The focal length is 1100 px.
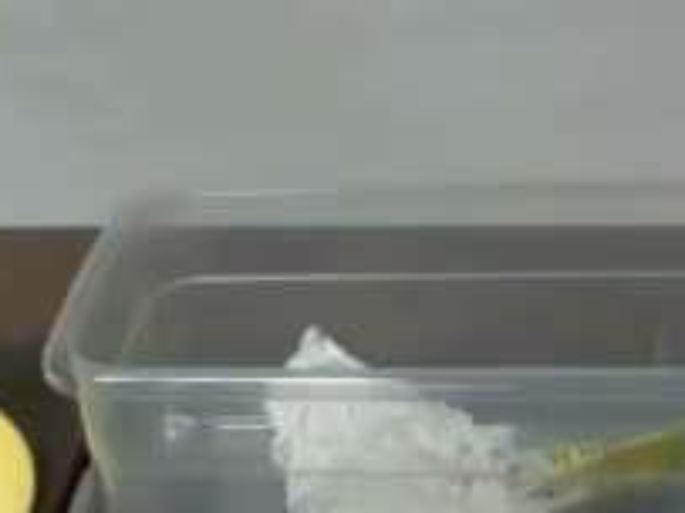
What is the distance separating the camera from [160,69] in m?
0.584

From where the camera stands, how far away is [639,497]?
1.166 feet

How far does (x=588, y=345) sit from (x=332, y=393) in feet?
0.466

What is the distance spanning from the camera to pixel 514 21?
56.8 centimetres

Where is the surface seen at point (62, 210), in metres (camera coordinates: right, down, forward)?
(-0.159, -0.025, 0.617)

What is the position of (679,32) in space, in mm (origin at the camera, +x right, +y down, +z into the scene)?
(165, -109, 567)

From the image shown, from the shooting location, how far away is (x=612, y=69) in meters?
0.575

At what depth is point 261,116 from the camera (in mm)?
592

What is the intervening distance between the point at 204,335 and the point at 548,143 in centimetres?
27.3

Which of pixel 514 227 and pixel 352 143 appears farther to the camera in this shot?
pixel 352 143

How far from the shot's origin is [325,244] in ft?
1.254

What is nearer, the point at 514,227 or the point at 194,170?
the point at 514,227

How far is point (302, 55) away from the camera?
0.578 m

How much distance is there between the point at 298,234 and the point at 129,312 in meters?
0.070

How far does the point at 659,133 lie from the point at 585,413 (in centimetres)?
30.8

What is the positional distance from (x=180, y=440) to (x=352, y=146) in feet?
1.056

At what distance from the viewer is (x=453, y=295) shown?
15.32 inches

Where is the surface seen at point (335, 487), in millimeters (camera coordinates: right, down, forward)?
(-2, 66, 308)

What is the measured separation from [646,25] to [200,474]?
0.368 m

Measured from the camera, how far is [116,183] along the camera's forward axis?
61.0 cm

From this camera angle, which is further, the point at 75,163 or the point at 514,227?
the point at 75,163
